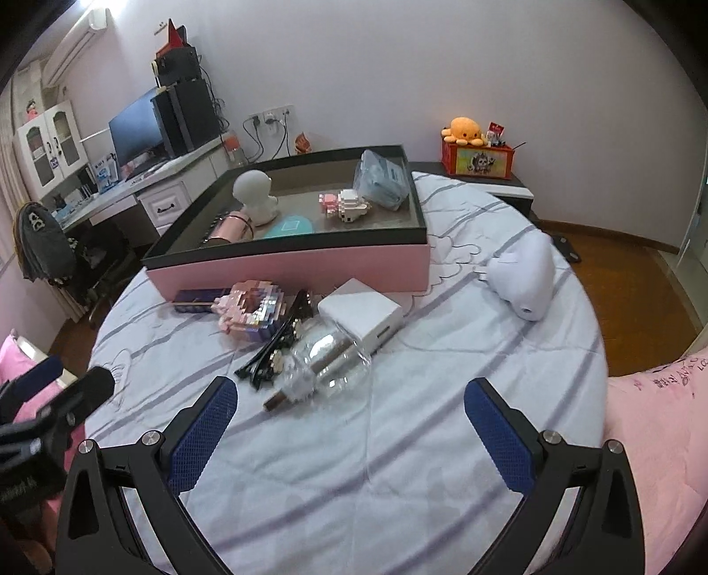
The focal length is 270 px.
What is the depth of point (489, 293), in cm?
20.8
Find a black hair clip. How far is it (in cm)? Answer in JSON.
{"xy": [275, 345], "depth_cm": 19.4}
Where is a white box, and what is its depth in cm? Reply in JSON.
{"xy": [361, 314], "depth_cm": 18.8}
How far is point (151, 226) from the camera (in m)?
1.74
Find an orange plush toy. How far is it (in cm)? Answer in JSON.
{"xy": [465, 131], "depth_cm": 94.8}
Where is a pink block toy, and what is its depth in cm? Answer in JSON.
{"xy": [250, 310], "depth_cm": 20.7}
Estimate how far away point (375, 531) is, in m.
0.10
